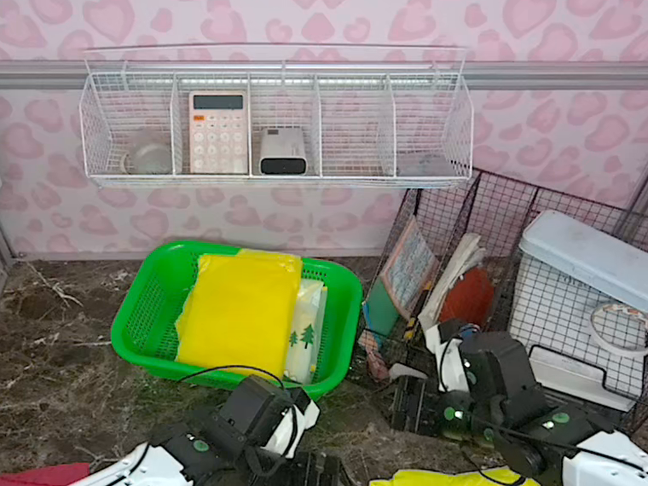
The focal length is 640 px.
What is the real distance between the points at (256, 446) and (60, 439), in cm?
44.6
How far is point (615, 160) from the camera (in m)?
1.119
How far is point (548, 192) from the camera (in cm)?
98.2
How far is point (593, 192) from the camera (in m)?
1.169
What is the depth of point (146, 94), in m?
0.991
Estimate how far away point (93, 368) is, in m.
1.076
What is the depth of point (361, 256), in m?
1.239
